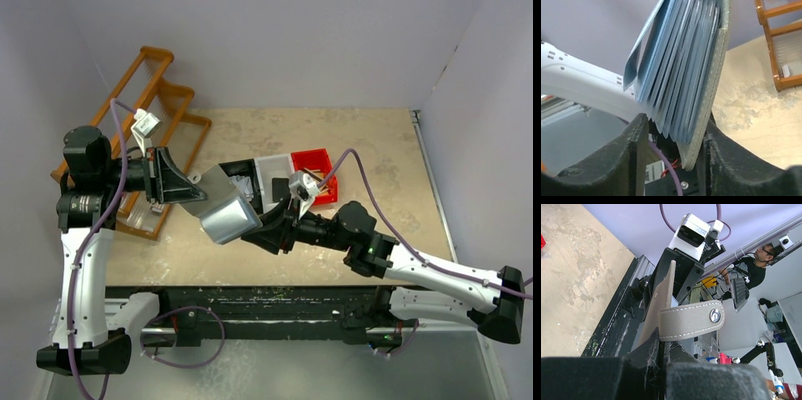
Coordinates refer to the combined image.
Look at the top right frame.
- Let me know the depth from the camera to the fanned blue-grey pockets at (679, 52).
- 0.103 meters
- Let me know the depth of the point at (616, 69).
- 0.777 meters
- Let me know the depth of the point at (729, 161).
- 0.083 meters
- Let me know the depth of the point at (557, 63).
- 0.384 meters
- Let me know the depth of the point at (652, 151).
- 0.553 meters
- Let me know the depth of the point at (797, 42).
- 0.620 meters
